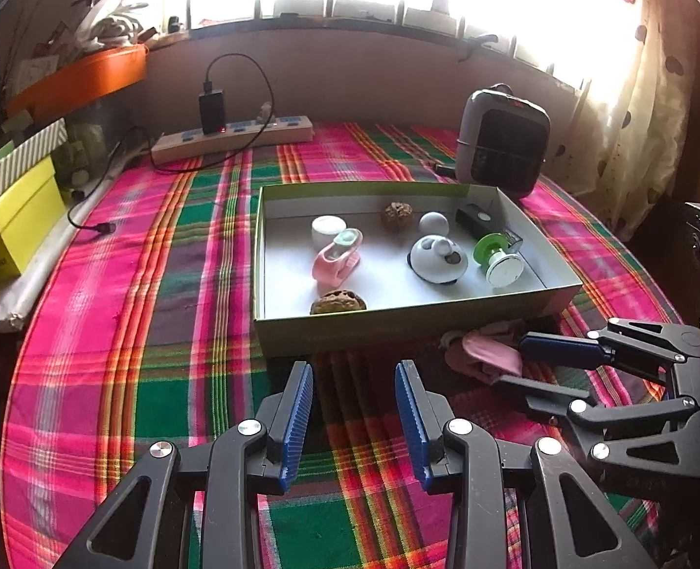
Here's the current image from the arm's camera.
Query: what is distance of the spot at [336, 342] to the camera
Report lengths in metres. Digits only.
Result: 0.17
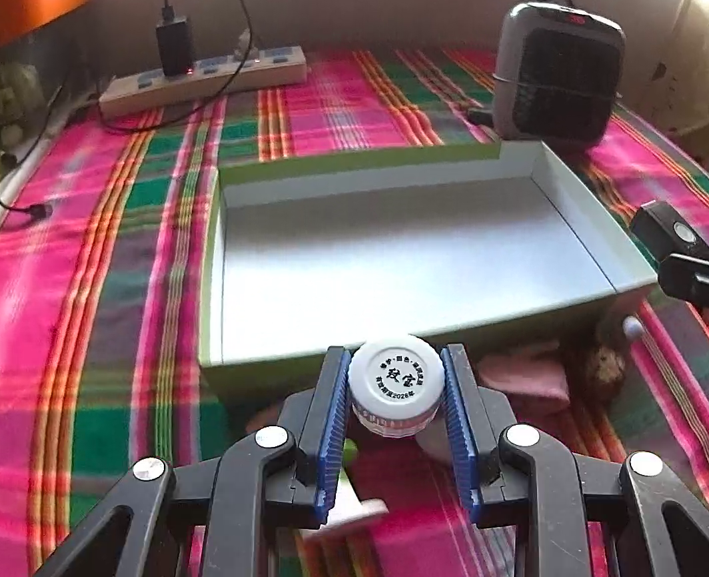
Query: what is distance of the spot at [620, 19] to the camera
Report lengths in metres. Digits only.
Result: 0.50
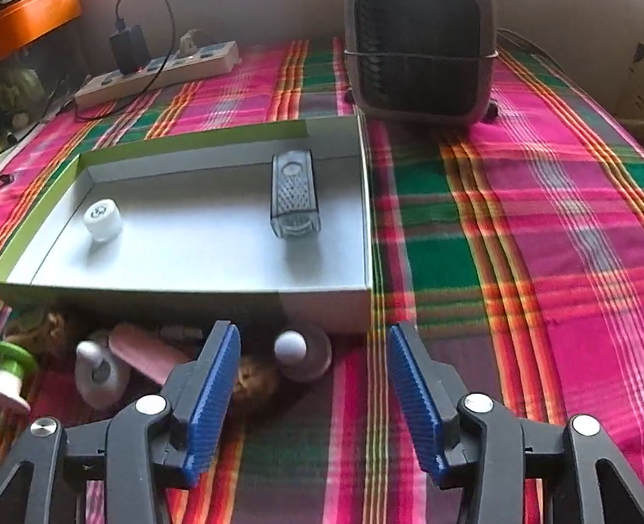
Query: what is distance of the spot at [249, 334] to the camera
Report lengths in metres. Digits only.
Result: 0.18
